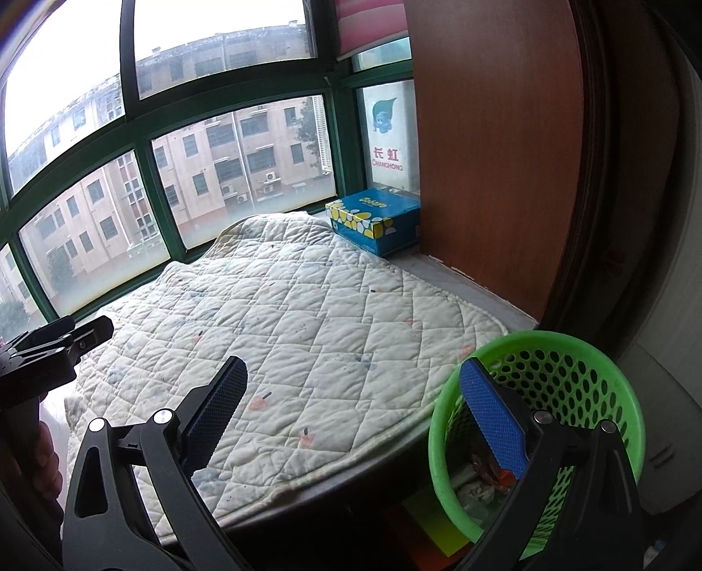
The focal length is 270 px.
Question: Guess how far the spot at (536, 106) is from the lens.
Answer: Roughly 22.4 centimetres

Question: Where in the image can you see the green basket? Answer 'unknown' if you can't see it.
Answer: (571, 352)

